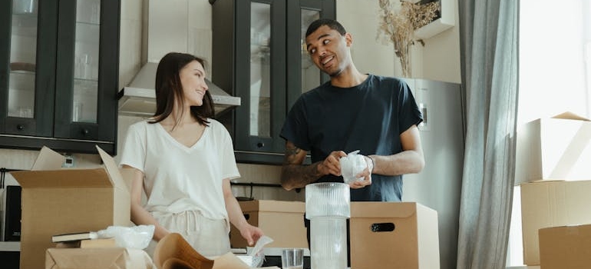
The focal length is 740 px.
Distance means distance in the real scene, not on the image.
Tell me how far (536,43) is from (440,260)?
1238 millimetres

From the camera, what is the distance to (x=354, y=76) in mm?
2715

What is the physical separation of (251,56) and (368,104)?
1.66 meters

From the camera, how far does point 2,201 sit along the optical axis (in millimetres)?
3648

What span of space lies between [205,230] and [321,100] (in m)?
0.77

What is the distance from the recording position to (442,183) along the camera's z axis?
13.2 ft

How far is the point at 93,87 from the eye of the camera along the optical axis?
3.81m

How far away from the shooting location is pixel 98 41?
385 centimetres

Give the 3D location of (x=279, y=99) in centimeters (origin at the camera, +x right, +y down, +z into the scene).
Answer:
(-9, -20, 414)

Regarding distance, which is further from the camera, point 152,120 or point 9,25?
point 9,25

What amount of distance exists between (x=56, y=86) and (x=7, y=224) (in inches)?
28.9

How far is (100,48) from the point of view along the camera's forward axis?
383 centimetres

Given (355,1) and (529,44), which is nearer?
(529,44)

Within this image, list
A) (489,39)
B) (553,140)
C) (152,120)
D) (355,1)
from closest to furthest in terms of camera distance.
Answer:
(152,120) → (553,140) → (489,39) → (355,1)

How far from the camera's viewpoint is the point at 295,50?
4.21m

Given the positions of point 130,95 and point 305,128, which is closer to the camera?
point 305,128

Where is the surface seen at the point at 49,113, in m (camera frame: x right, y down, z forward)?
(-1.22, -0.10, 3.66)

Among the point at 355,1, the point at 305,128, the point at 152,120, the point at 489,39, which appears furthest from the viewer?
the point at 355,1

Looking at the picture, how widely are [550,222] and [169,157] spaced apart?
175cm

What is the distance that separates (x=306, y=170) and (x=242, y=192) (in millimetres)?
1795

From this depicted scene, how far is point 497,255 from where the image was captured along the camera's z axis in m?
3.66

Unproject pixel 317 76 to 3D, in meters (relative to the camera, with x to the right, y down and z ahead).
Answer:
(0.13, -0.34, 4.29)

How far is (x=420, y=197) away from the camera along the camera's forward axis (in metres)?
3.96
